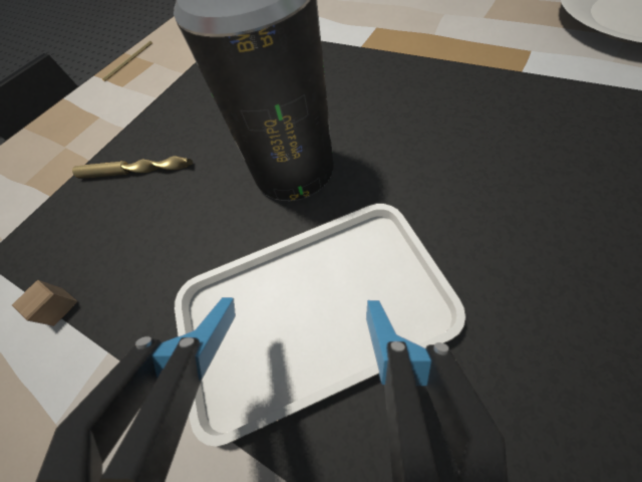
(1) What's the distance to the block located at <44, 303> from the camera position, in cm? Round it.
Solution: 18 centimetres
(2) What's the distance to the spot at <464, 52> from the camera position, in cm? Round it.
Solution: 28 centimetres
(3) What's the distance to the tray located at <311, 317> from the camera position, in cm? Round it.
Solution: 17 centimetres
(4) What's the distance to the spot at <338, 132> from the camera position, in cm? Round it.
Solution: 25 centimetres
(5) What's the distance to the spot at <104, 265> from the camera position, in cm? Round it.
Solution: 21 centimetres
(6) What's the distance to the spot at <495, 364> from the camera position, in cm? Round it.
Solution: 15 centimetres
